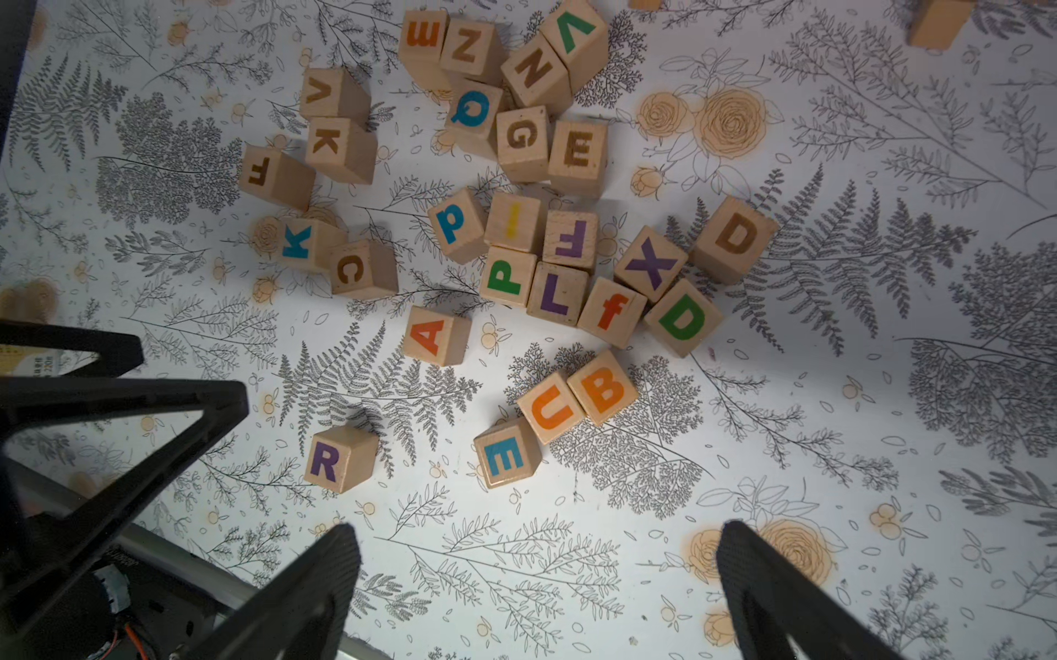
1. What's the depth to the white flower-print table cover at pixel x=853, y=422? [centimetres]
20.6 cm.
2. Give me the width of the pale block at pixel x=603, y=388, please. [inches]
1.1 in.
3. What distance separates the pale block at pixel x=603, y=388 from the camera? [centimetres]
20.4 cm.
